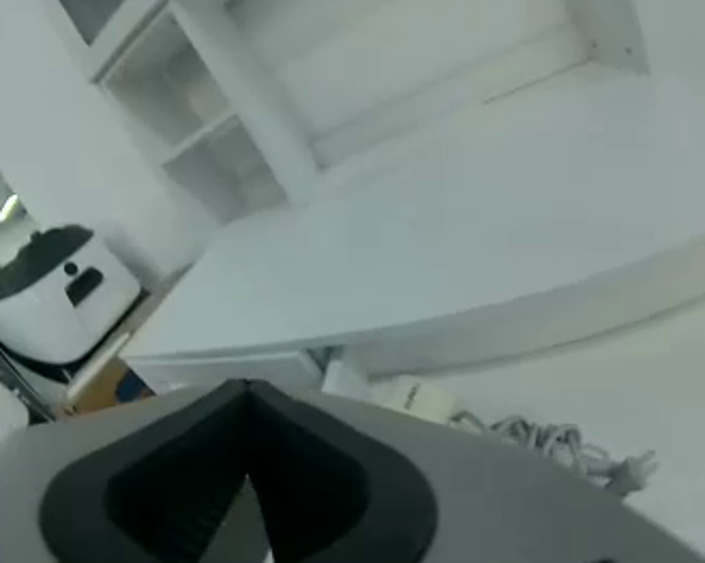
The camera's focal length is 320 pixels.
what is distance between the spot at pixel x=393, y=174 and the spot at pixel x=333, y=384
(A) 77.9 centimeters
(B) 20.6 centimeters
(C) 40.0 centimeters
C
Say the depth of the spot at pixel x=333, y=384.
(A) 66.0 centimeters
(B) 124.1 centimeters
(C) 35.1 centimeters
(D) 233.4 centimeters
C
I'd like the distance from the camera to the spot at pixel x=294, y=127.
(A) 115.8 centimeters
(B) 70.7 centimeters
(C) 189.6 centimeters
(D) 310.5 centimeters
B
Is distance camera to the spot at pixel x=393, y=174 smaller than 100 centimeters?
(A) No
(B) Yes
B
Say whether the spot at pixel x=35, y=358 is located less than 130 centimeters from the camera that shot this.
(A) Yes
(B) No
A
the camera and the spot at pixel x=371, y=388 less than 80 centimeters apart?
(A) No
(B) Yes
B
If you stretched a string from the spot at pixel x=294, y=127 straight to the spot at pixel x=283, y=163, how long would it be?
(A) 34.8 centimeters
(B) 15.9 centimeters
B
